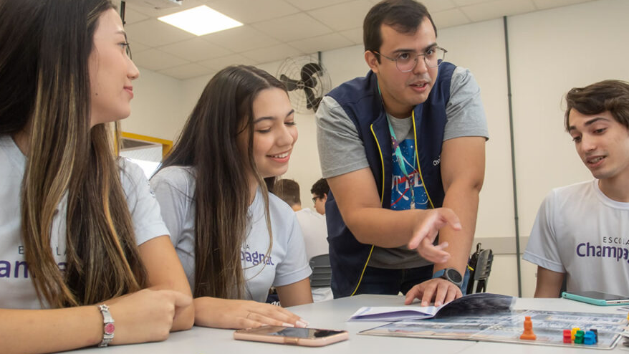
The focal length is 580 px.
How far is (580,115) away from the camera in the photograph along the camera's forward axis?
1852 mm

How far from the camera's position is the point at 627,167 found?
1747mm

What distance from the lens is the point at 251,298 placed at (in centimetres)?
149

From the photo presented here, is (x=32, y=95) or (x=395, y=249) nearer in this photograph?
(x=32, y=95)

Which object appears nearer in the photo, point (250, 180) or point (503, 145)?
point (250, 180)

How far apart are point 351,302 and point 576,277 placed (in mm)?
755

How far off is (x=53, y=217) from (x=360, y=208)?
0.85 metres

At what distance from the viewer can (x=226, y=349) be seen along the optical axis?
84 centimetres

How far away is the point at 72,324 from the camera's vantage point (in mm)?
809

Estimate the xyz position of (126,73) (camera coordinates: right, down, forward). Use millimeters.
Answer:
(-378, -208, 1171)

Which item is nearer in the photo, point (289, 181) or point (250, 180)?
point (250, 180)

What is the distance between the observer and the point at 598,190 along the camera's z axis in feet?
5.91

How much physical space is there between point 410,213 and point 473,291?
1211 millimetres

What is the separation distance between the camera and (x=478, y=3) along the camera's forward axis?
450 centimetres

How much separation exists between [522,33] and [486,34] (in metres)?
0.30

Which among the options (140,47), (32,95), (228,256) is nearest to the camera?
(32,95)

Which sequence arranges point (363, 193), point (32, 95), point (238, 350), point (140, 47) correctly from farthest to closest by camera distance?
point (140, 47) → point (363, 193) → point (32, 95) → point (238, 350)

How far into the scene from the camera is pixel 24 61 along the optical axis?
1.04m

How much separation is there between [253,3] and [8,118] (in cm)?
357

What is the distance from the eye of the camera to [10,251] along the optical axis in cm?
95

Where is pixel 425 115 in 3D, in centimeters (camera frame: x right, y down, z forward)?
(33, -18, 171)

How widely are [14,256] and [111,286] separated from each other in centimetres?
17

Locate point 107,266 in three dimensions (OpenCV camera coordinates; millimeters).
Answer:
(-375, 161, 1053)
